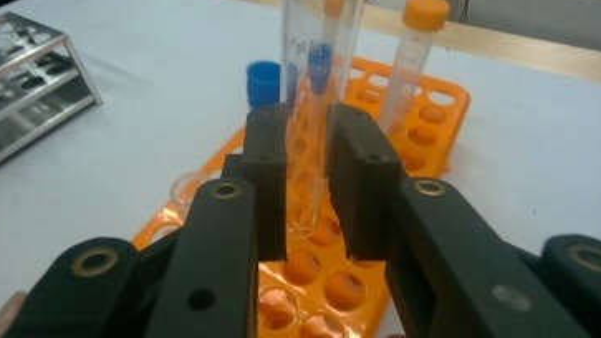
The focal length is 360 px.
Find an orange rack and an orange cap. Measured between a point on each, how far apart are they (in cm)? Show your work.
Orange rack: at (322, 290), depth ≈ 16.2 cm
Orange cap: at (427, 10), depth ≈ 17.3 cm
Gap in the image plane ≈ 14.0 cm
Depth gap = 17.3 - 16.2 = 1.1 cm
Straight-line distance = √(gap in the image plane² + depth gap²) = √(14.0² + 1.1²) = 14.0 cm
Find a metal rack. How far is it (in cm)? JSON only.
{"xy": [10, 83], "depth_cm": 30.0}
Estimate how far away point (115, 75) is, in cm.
38.4
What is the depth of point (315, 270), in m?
0.171
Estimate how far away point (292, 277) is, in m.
0.168
